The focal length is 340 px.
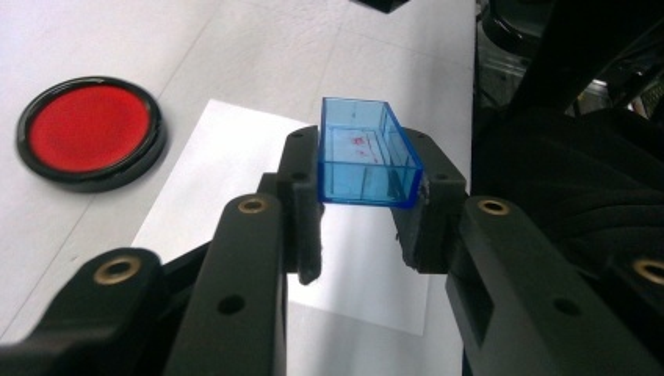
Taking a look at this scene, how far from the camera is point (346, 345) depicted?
0.521ft

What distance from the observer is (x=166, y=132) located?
0.648 ft

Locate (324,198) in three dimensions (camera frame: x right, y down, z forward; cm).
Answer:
(-0.2, 0.3, 9.3)

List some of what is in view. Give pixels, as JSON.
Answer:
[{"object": "clear blue cap", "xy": [364, 154]}]

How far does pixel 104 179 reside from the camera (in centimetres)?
16.8

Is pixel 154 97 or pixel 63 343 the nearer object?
pixel 63 343

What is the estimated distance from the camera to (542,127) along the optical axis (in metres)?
0.268

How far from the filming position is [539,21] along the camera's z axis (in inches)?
27.03

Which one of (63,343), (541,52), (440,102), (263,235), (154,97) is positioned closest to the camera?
(63,343)

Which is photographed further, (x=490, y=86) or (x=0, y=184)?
(x=490, y=86)

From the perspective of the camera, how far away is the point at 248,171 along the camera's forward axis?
0.635 ft

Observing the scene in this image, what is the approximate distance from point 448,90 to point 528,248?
205 mm

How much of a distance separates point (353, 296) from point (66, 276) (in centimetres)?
13.5

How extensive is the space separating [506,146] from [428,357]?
176mm

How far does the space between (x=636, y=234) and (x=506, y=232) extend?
15.9cm

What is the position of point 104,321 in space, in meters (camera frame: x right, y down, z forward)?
(-0.032, 0.019, 0.047)

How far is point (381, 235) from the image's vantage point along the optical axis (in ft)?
0.613

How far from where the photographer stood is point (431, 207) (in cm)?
8.8
